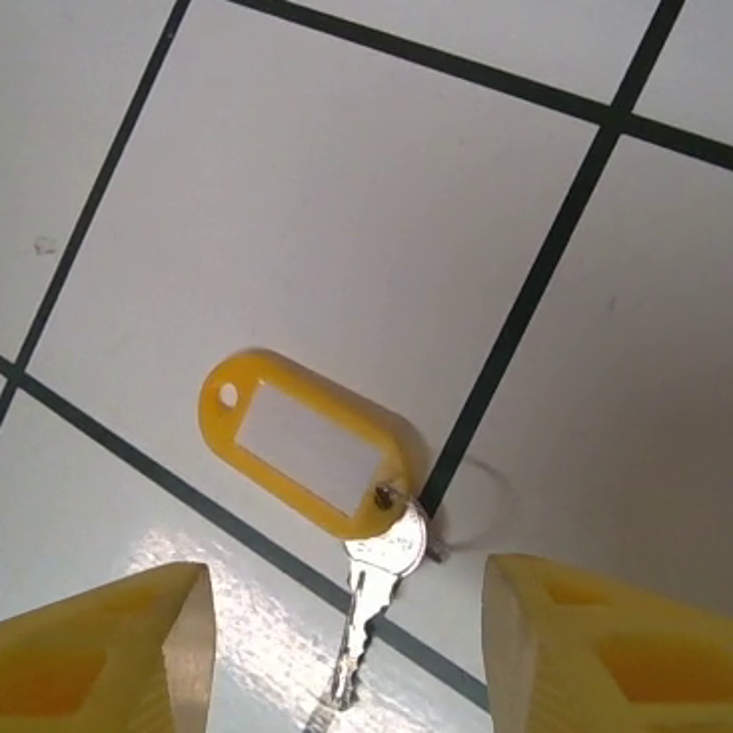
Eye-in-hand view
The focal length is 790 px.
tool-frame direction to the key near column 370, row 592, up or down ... down
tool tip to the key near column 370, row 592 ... 5.3 centimetres
